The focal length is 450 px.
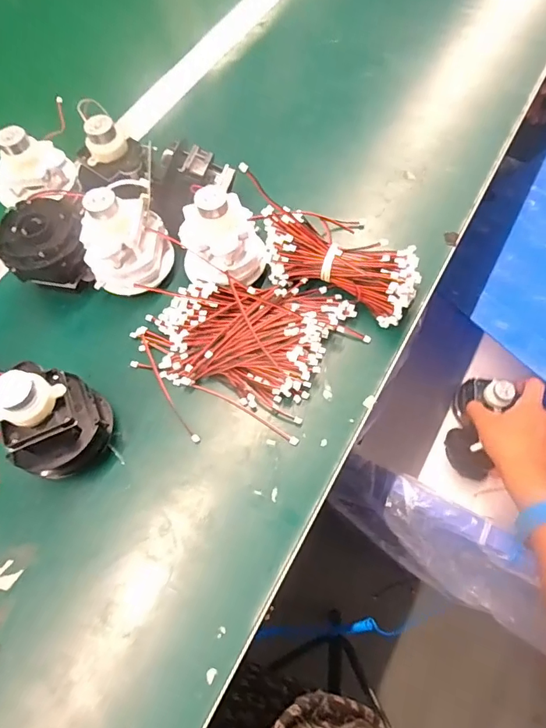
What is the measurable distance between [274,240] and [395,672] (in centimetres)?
88.6

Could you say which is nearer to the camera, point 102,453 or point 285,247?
point 102,453

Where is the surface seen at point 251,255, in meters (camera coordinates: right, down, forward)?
(-0.018, -0.088, 0.370)

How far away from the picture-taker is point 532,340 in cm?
54.2

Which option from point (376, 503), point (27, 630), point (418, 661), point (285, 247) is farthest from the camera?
point (418, 661)

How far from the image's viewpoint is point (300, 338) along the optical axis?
344 mm

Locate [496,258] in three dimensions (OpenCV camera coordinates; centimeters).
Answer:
(29.4, -13.8, 59.4)

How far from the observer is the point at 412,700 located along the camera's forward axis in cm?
83.2

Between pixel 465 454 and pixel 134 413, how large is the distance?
1.326 feet

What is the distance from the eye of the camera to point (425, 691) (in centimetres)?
83.6

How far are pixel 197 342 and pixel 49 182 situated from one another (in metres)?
0.202

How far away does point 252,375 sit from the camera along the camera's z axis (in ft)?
1.155

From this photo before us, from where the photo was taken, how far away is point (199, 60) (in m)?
0.540

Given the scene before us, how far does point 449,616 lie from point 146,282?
0.878 metres

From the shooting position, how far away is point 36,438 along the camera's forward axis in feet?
0.944

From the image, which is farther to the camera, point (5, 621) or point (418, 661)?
point (418, 661)

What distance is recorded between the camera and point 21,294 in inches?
15.68

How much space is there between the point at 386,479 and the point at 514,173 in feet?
1.603

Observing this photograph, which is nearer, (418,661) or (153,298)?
(153,298)

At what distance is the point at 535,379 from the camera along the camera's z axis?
0.525 m

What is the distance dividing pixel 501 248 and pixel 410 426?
0.266m

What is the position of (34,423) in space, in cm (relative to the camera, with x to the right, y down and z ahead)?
(-15.0, 3.7, 28.4)

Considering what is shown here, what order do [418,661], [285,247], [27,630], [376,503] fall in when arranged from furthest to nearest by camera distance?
1. [418,661]
2. [376,503]
3. [285,247]
4. [27,630]
